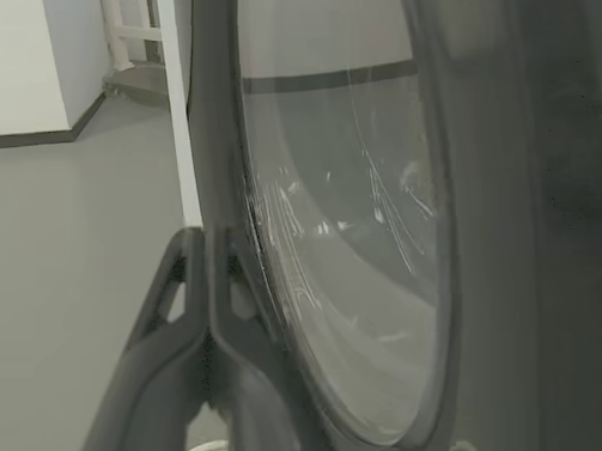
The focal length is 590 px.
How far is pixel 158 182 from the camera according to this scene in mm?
1304

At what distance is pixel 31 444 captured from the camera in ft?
2.255

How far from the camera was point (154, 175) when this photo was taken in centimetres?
133.8

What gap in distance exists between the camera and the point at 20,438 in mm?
693

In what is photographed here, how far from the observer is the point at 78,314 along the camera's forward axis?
2.956ft
